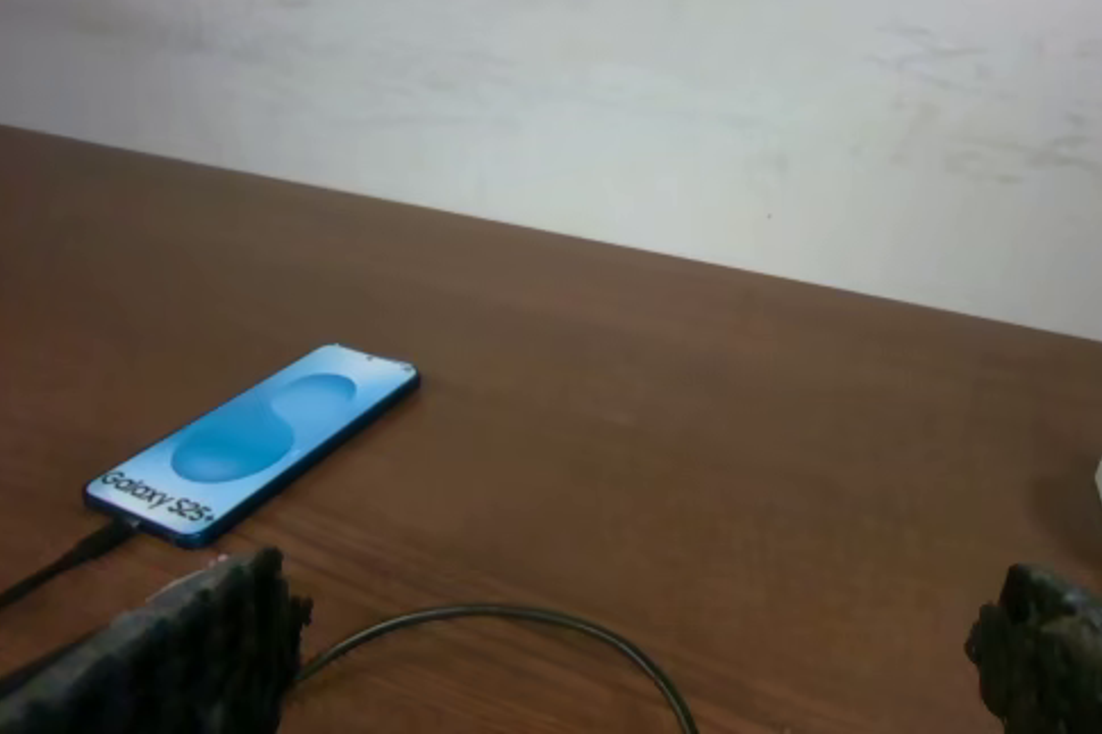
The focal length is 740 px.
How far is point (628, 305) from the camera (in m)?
0.561
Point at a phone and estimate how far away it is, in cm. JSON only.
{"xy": [187, 487], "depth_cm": 34.0}
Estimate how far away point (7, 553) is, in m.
0.307
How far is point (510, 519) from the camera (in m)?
0.349
